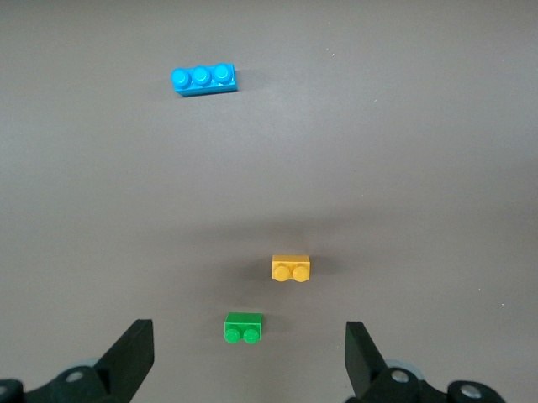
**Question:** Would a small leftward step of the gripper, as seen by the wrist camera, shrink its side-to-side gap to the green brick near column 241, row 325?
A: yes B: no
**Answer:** A

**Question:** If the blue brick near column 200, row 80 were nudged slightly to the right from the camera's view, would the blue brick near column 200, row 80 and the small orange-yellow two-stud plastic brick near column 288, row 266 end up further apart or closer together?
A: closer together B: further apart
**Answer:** A

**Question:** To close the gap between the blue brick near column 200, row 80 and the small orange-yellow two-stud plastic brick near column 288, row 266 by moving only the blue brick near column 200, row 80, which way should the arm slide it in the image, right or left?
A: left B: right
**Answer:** B

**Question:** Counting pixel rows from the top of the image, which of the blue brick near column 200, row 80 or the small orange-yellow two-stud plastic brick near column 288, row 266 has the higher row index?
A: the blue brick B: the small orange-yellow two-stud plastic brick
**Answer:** B

